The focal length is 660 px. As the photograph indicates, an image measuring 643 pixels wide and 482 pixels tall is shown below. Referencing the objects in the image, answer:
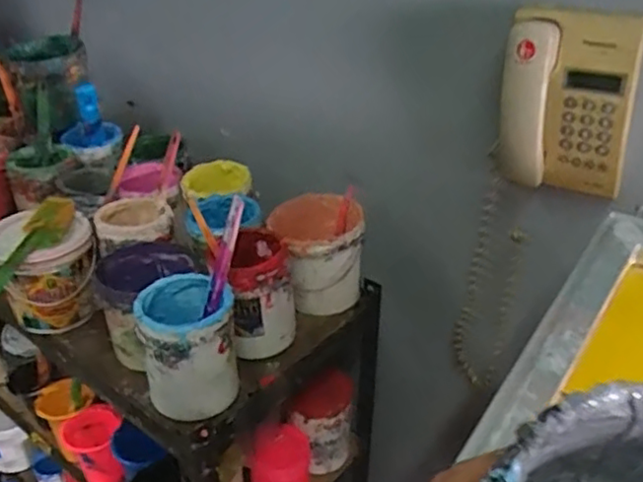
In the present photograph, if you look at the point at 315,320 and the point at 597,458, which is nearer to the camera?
the point at 597,458

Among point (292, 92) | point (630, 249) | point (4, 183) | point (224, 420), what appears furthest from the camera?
point (292, 92)

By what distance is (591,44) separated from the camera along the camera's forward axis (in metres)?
0.642

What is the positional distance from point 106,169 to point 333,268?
0.445 meters

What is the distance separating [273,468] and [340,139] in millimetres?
633

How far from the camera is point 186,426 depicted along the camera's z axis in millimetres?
725

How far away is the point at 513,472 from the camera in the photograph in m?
0.218

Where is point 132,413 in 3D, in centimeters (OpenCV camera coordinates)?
(-22.8, 20.8, 77.9)

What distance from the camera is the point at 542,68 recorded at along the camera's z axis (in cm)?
65.3

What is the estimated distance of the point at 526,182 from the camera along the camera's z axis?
2.469 feet

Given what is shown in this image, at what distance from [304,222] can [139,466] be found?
416mm

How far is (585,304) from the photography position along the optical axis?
537 millimetres

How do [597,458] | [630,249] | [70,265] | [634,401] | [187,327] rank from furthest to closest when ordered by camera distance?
[70,265]
[187,327]
[630,249]
[597,458]
[634,401]

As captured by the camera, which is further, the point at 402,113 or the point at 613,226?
the point at 402,113

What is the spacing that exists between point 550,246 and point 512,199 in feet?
0.249

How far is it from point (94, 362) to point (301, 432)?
1.033ft

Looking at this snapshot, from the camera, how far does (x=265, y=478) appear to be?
92.0 centimetres

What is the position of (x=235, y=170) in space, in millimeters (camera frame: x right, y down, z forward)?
(-126, -103, 964)

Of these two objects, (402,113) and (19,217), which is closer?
(19,217)

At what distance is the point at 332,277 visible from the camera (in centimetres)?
84.3

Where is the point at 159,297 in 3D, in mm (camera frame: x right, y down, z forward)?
(-181, 63, 727)

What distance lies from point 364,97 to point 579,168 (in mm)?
566

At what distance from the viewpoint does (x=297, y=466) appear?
3.090 ft
